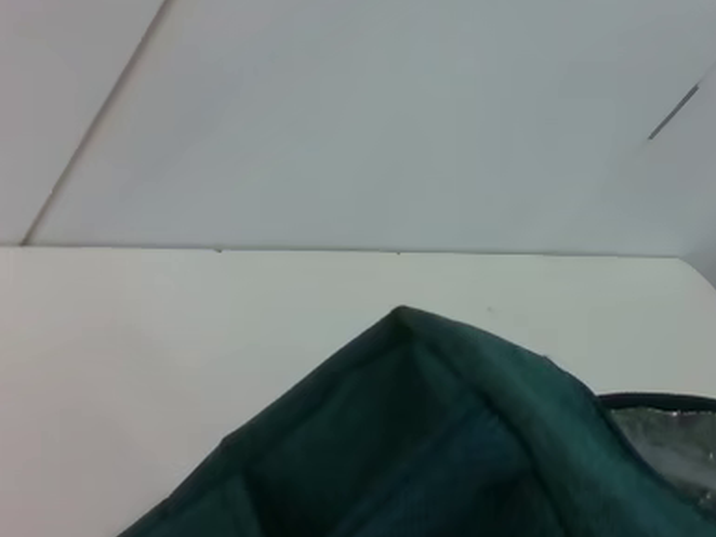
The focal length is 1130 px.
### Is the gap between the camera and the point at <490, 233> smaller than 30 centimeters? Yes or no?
no

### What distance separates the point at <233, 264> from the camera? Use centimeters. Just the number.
52.4

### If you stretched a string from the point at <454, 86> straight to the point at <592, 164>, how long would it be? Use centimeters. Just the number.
17.4

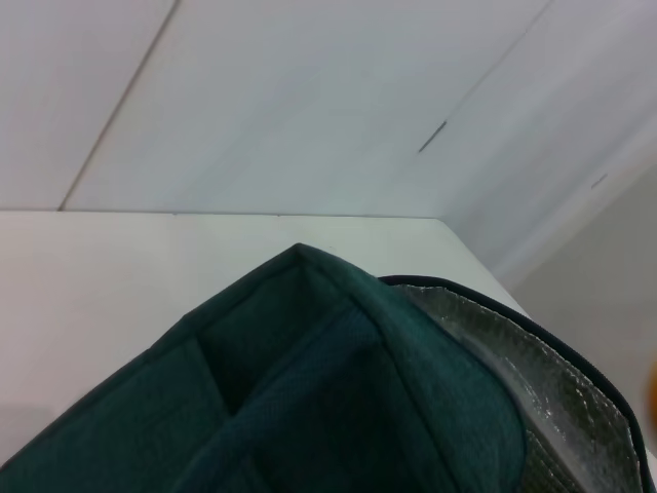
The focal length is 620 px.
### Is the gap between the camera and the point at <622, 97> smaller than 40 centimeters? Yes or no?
no

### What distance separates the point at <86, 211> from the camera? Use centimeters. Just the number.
44.3

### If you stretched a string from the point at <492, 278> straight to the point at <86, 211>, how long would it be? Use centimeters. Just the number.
59.6

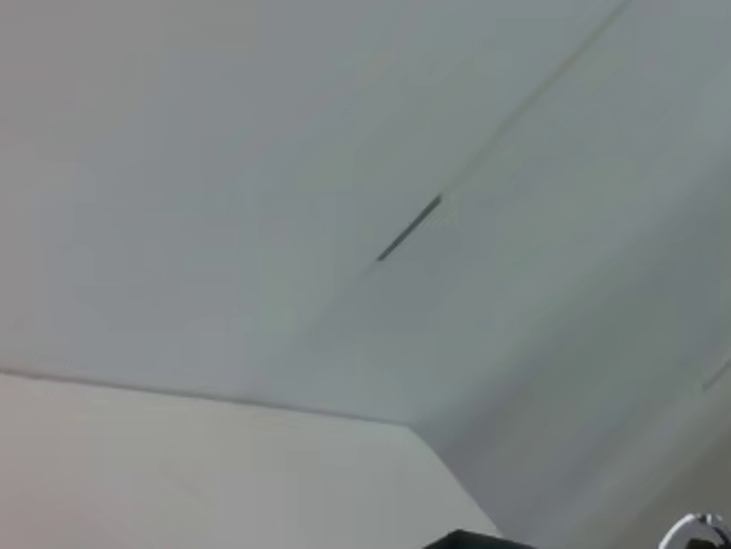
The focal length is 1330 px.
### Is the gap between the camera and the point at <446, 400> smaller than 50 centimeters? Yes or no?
no

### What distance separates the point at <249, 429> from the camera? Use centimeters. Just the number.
65.5

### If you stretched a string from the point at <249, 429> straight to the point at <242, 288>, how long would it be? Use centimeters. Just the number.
10.2

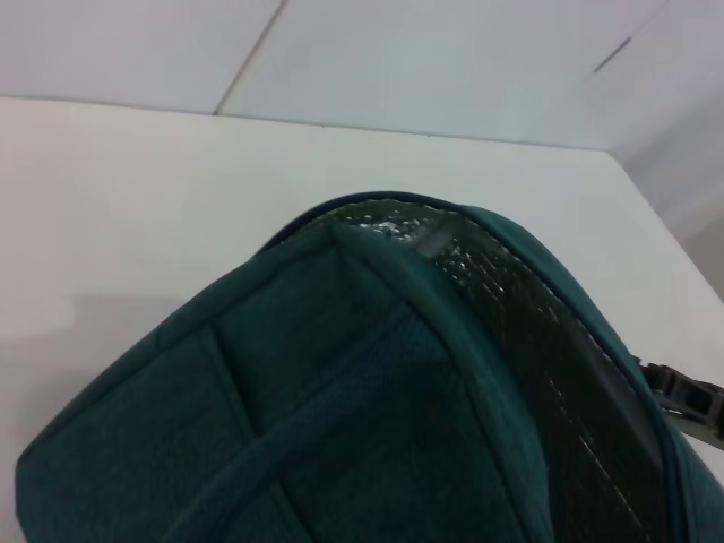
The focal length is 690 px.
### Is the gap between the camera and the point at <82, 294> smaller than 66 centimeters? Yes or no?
yes

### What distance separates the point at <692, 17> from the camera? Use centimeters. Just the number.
65.2

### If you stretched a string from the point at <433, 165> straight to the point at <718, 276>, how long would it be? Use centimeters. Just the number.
126.4

